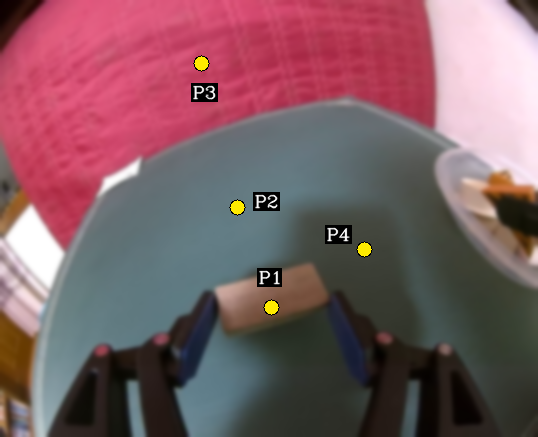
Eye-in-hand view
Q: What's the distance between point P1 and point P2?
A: 166 mm.
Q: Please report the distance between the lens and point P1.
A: 109 mm.
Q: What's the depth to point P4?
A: 174 mm.
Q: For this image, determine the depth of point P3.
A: 470 mm.
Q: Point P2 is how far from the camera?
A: 258 mm.
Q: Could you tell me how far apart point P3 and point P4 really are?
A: 598 mm.
